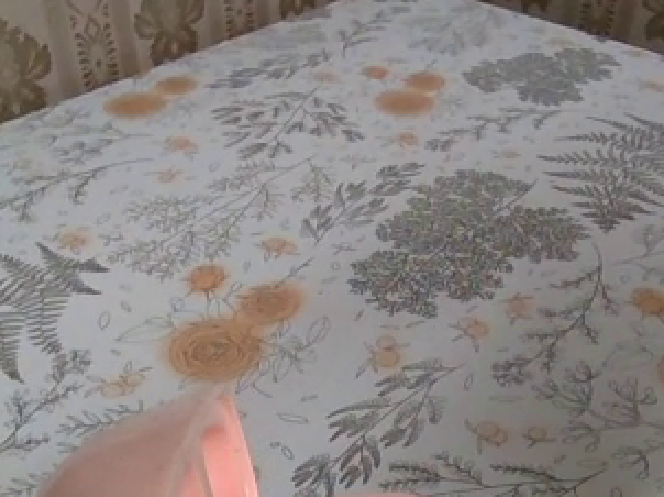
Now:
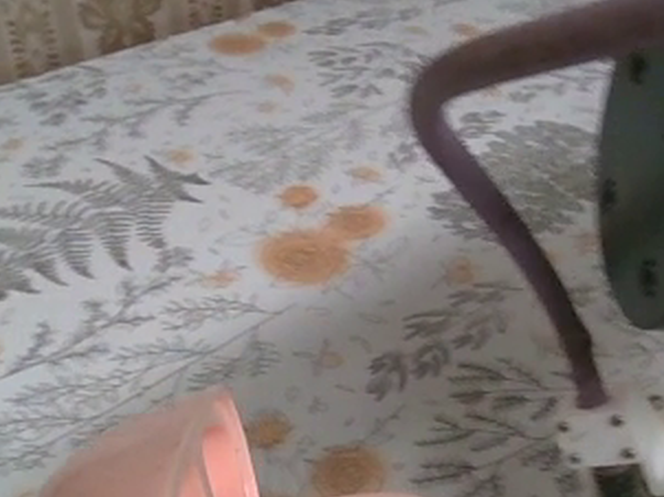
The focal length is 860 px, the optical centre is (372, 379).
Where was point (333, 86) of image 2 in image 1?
[240, 147]
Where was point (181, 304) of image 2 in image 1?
[80, 420]
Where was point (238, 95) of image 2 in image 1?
[138, 164]
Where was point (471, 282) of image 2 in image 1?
[399, 365]
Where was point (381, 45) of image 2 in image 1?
[290, 95]
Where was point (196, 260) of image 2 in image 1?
[95, 364]
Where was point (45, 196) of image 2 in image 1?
out of view
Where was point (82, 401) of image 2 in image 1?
out of view
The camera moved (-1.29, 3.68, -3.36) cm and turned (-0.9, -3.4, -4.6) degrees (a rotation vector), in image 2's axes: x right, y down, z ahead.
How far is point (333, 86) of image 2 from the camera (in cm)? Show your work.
In image 1: (240, 147)
Lens distortion: small
Without the rotation = (240, 147) rotated by (0.9, 3.4, 4.6) degrees = (311, 126)
Disparity in y = 126 − 86 = 40 px
Pixels from centre = 126 − 379 = -253 px
Depth = (focal length × move down − pixels from centre × move ahead) ÷ disparity = (860 × 3.68 − (-253) × (-3.36)) ÷ 40 = (3164.8 − 850.08) ÷ 40 = 2314.72 ÷ 40 = 57.9 cm
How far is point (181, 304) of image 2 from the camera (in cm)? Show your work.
In image 1: (80, 420)
Lens distortion: small
Without the rotation = (80, 420) rotated by (0.9, 3.4, 4.6) degrees = (134, 385)
Disparity in y = 385 − 304 = 81 px
Pixels from centre = 385 − 379 = 6 px
Depth = (focal length × move down − pixels from centre × move ahead) ÷ disparity = (860 × 3.68 − 6 × (-3.36)) ÷ 81 = (3164.8 − (-20.16)) ÷ 81 = 3184.96 ÷ 81 = 39.3 cm
